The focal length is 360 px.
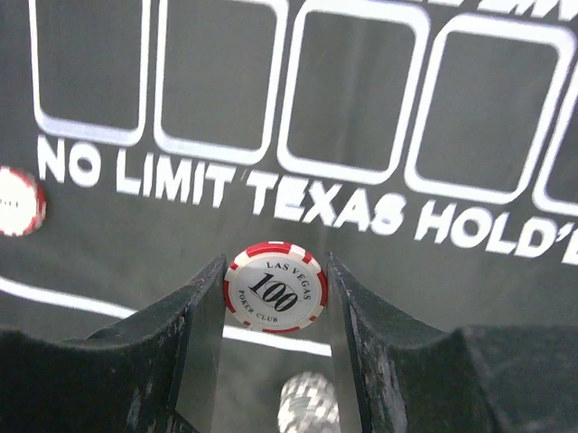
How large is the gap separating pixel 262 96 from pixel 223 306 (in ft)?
0.432

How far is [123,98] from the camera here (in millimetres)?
215

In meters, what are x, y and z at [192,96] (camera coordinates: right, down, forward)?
(-0.059, -0.073, 0.212)

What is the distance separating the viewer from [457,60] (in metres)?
0.196

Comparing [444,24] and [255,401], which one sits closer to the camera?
[444,24]

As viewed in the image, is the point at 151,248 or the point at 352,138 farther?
the point at 151,248

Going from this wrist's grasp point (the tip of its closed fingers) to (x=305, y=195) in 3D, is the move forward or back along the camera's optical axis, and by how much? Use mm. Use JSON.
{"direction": "forward", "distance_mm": 74}

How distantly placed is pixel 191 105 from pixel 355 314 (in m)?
0.174

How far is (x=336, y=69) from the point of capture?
0.202 meters

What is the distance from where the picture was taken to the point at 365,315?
8.5cm

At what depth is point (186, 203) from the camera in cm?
23.0

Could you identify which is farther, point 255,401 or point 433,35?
point 255,401

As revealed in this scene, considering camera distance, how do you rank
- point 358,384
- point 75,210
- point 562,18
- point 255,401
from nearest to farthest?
1. point 358,384
2. point 562,18
3. point 75,210
4. point 255,401

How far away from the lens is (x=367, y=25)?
0.195 m

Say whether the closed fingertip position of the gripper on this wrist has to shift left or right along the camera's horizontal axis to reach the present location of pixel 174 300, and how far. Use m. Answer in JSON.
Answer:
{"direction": "left", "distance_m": 0.026}

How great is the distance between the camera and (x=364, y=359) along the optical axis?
6.8 centimetres

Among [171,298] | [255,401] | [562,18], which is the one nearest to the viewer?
[171,298]

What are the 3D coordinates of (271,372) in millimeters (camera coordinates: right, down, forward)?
(-15, 113, 260)

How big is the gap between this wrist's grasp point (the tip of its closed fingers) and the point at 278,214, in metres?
0.082

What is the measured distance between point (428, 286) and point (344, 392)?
0.161 meters

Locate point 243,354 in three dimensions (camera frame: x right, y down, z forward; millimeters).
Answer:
(-35, 99, 258)

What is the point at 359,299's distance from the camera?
9.7 centimetres

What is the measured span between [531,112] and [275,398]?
0.838 ft

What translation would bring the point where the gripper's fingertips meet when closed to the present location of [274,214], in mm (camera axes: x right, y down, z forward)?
(-5, -22, 79)

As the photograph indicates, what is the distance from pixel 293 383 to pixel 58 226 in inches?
7.77

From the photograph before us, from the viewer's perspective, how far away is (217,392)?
26.9cm

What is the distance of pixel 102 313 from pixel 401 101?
0.250 meters
